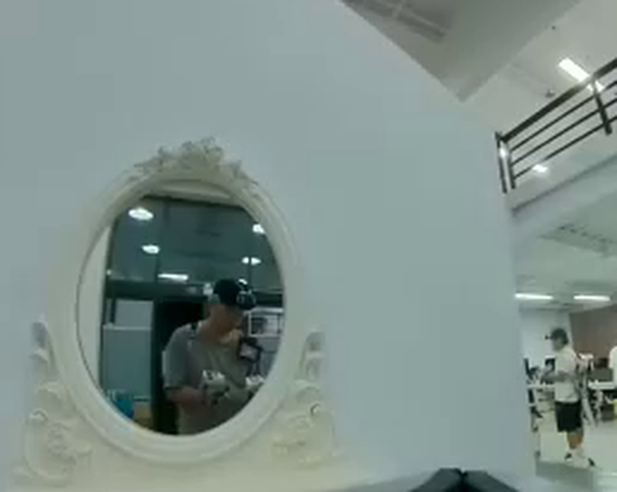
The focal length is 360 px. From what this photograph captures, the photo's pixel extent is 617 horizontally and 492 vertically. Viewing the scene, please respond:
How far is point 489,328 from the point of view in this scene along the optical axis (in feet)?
3.453

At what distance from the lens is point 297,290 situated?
88.5cm

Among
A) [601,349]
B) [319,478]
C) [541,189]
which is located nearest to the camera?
[319,478]

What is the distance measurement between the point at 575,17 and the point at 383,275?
509.8 centimetres

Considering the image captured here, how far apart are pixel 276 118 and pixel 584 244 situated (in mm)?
4383

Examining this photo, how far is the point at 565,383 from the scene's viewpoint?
9.859 feet

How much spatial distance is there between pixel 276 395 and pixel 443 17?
5450 millimetres

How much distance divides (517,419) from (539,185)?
3142 millimetres

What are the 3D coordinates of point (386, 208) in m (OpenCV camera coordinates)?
(0.224, -0.113, 1.072)

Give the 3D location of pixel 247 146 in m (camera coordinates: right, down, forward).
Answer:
(-0.162, -0.254, 0.989)

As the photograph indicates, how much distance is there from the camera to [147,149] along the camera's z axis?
90.2cm

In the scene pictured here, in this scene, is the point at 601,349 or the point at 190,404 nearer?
the point at 190,404

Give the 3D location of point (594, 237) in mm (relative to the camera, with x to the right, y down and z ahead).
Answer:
(3575, -219, 3649)

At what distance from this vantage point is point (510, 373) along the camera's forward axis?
1.010 meters

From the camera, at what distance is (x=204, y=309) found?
88.6 centimetres

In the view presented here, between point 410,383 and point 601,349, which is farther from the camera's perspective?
point 601,349

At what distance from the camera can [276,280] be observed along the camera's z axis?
0.930m

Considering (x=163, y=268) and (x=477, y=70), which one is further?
(x=477, y=70)

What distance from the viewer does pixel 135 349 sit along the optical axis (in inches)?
32.22

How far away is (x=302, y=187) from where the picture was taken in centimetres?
100.7

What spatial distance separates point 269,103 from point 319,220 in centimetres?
36.5

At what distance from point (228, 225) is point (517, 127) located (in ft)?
12.821

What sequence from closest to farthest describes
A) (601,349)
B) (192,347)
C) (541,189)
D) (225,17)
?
1. (192,347)
2. (225,17)
3. (541,189)
4. (601,349)
